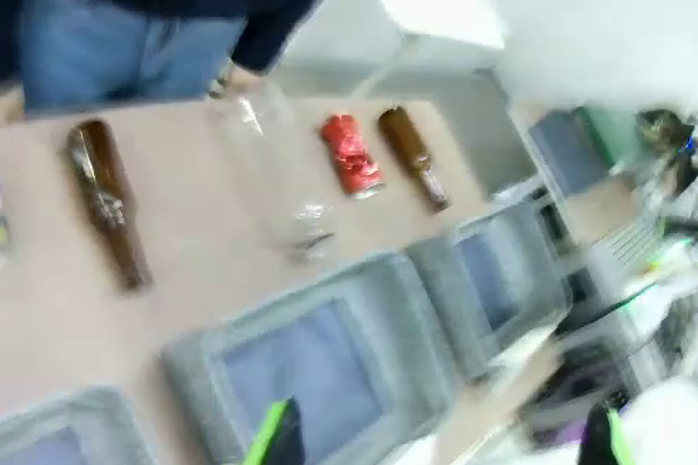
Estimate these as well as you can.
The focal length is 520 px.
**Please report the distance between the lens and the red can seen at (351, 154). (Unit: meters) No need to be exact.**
0.74 m.

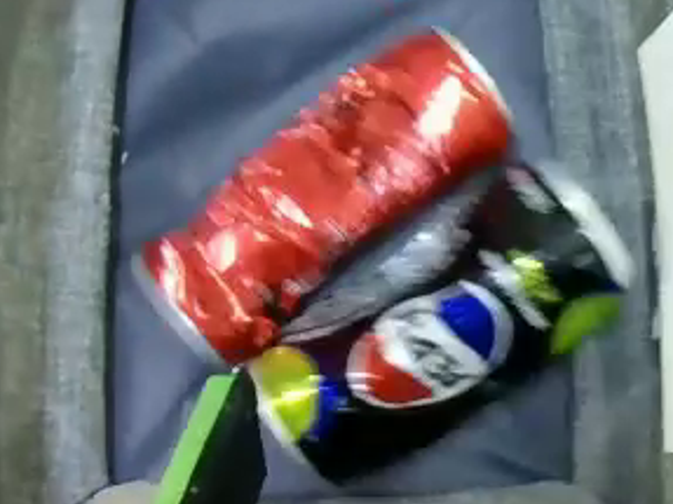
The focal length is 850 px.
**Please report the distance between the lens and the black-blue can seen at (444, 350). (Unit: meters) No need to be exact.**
0.25 m.

